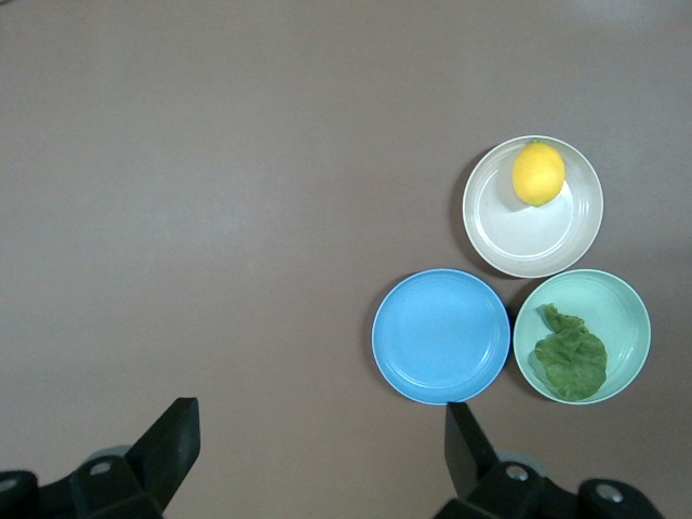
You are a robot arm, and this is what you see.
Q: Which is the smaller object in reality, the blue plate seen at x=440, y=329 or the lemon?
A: The lemon
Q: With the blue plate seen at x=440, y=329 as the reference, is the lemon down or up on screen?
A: Up
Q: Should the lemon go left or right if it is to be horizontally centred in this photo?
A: Left
